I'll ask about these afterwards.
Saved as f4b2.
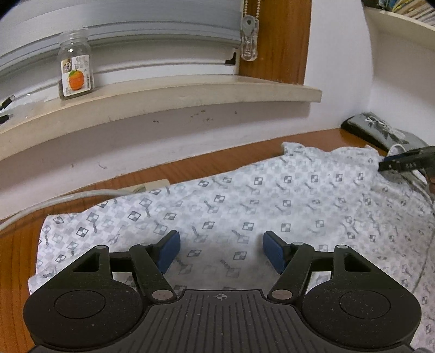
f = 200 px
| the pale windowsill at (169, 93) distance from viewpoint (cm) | 19.2 |
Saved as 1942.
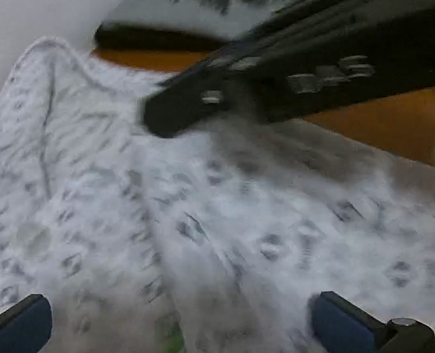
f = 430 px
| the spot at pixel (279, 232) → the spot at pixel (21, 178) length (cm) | 15.8 |
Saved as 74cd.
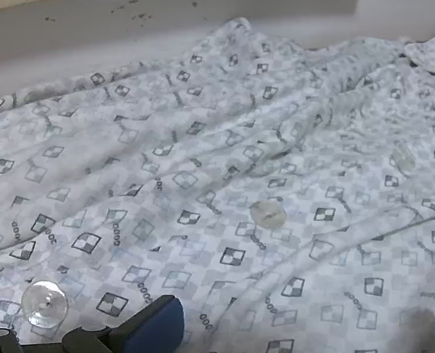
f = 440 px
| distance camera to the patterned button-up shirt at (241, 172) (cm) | 23.5 |
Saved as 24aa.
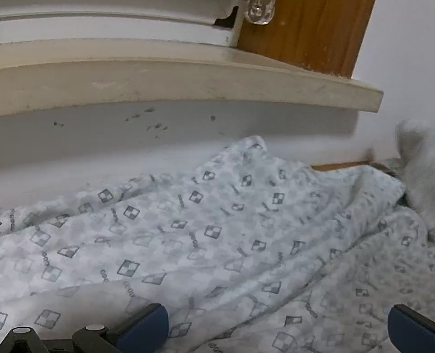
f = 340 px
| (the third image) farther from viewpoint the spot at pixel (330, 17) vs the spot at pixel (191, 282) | spot at pixel (330, 17) |
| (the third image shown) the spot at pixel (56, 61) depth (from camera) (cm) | 32.2 |
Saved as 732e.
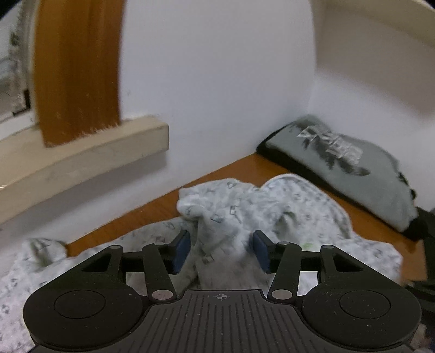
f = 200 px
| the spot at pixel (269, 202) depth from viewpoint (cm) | 18.2 |
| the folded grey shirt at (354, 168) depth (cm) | 33.1 |
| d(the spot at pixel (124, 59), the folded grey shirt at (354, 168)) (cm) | 39.8 |
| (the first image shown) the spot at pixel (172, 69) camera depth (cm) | 29.3 |
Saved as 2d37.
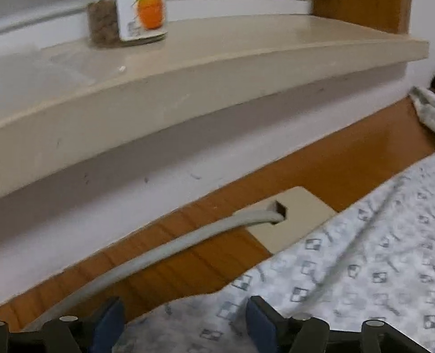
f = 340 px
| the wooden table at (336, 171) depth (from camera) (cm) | 28.4 |
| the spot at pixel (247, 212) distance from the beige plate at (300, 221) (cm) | 3.8 |
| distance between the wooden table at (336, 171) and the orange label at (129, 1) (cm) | 21.4 |
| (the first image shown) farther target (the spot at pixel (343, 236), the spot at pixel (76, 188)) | spot at pixel (76, 188) |
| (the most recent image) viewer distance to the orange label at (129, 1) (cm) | 16.3 |
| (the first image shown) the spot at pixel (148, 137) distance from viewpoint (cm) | 24.3 |
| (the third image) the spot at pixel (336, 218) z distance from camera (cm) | 20.8 |
